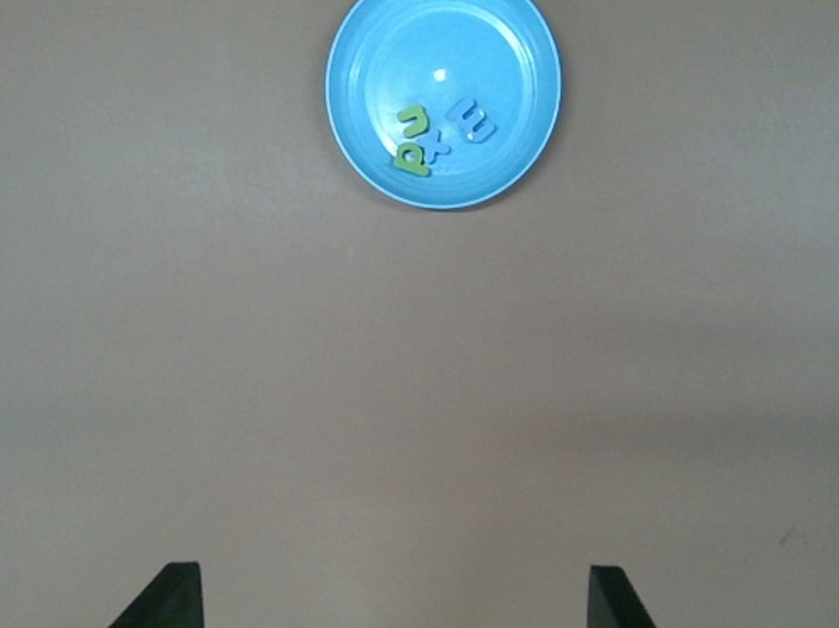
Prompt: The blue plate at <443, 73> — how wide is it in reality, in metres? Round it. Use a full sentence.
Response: Edge to edge, the blue plate at <443, 73> spans 0.20 m.

